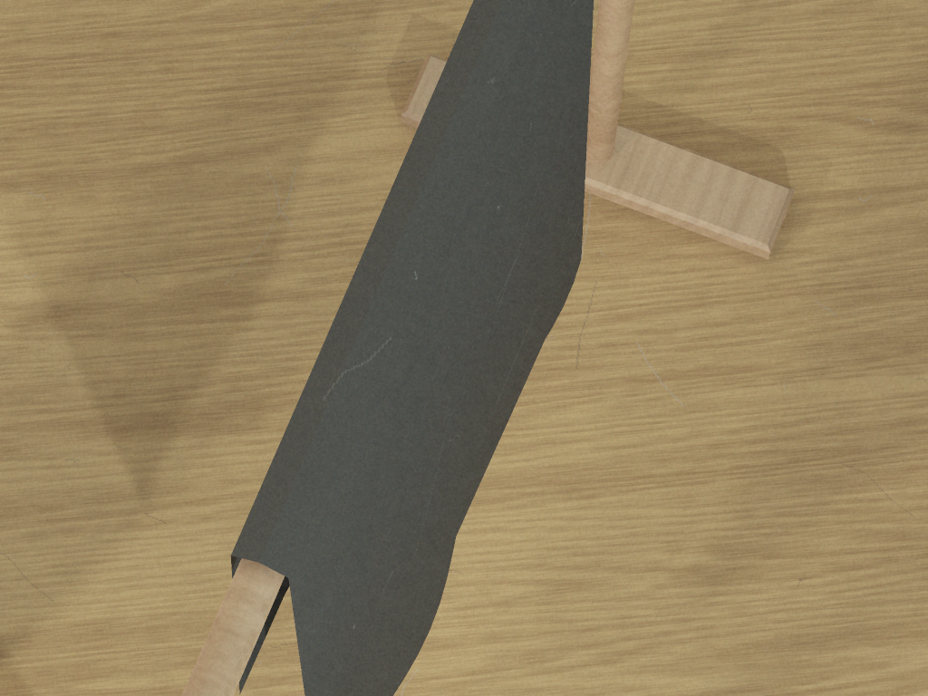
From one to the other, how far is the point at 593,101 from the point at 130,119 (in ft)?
0.654

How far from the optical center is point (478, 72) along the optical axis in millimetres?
1022

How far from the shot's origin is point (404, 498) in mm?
1130

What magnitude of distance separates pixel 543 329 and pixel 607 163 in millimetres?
147

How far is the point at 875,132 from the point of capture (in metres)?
1.469

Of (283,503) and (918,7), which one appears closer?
(283,503)

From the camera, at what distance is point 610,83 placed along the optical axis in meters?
1.374

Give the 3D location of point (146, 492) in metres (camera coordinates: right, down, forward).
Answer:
(-0.125, 0.057, 1.412)

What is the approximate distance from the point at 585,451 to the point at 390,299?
430 millimetres

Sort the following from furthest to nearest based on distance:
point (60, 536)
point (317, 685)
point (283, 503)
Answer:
point (60, 536)
point (317, 685)
point (283, 503)

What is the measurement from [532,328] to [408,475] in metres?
0.180

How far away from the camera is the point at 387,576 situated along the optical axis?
1.165 meters

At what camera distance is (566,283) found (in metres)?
1.330

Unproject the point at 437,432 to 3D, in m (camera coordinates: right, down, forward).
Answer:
(-0.009, 0.027, 1.149)

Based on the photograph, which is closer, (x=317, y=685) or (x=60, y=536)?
(x=317, y=685)

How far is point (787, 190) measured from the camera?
4.747 ft

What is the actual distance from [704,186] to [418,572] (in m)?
0.290

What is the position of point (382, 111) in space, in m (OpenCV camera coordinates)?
(-0.033, -0.097, 1.469)

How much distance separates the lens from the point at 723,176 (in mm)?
1449

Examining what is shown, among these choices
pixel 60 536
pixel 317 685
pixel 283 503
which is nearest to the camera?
pixel 283 503

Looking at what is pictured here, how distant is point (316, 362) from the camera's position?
99.6 centimetres

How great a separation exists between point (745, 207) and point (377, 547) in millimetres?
372
